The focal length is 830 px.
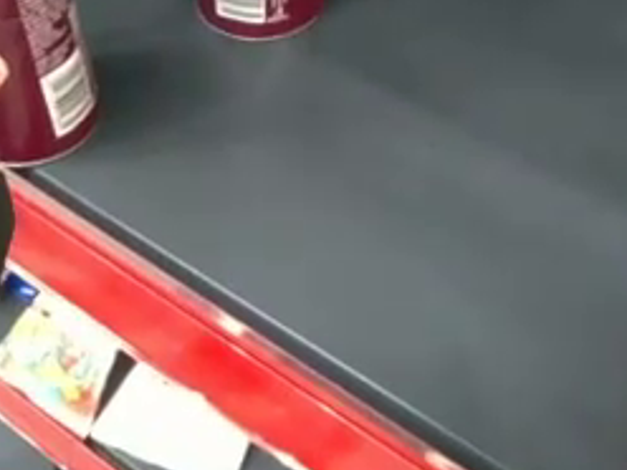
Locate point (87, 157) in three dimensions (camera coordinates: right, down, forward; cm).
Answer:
(-10.0, -3.3, 36.1)

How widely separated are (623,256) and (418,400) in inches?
4.22

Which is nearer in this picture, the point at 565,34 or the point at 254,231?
the point at 254,231

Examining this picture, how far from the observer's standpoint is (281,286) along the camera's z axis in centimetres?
32.0

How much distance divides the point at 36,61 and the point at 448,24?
210 mm

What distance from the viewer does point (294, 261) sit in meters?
0.327

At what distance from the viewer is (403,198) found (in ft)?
1.147

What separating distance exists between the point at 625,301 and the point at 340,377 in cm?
11.3

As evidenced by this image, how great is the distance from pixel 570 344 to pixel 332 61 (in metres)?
0.175

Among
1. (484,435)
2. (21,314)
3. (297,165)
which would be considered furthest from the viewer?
(21,314)

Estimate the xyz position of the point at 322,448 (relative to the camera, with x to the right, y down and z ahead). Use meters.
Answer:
(0.003, 0.078, 0.303)

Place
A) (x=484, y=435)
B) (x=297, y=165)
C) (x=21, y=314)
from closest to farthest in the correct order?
1. (x=484, y=435)
2. (x=297, y=165)
3. (x=21, y=314)

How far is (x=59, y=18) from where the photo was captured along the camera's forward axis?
12.17 inches

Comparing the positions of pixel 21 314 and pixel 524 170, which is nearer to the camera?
pixel 524 170

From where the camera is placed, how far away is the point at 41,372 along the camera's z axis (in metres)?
0.745

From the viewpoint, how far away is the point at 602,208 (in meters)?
0.351

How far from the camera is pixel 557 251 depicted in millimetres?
335

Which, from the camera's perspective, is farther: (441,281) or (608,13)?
(608,13)

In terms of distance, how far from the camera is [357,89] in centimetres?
39.0

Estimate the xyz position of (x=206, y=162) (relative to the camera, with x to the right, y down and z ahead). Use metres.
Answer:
(-0.047, -0.031, 0.359)

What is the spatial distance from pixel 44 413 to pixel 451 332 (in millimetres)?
534

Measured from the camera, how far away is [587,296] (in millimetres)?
322

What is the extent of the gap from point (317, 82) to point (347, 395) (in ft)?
0.537
